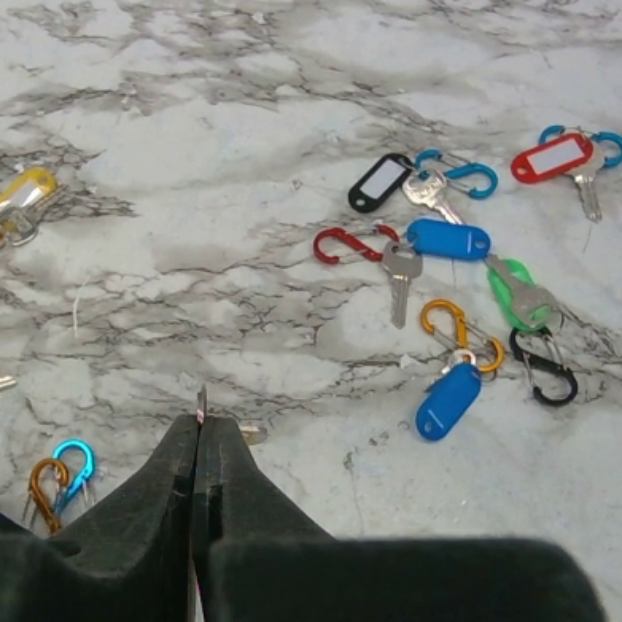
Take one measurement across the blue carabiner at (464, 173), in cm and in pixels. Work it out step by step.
Real size: about 5.0 cm
Endpoints: (424, 151), (494, 190)
Size in the image = sqrt((494 - 424)^2 + (190 - 151)^2) = 80 px
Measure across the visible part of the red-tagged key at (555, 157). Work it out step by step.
Real size: about 4.9 cm
Endpoints: (515, 175), (591, 142)
Size in the image = sqrt((591 - 515)^2 + (175 - 142)^2) = 83 px
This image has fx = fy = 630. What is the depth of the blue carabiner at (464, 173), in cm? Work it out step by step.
Distance = focal length * real size / size in the image = 630 * 5.0 / 80 = 39.4 cm
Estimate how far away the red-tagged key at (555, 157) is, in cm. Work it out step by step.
Distance = focal length * real size / size in the image = 630 * 4.9 / 83 = 37.2 cm
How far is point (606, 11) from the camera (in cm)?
43.5
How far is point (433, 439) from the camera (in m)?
0.33
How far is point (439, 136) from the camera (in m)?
0.40
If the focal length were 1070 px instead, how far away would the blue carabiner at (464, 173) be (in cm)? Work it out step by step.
Distance = focal length * real size / size in the image = 1070 * 5.0 / 80 = 66.9 cm
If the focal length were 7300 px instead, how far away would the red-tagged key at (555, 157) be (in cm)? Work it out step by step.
Distance = focal length * real size / size in the image = 7300 * 4.9 / 83 = 431.0 cm
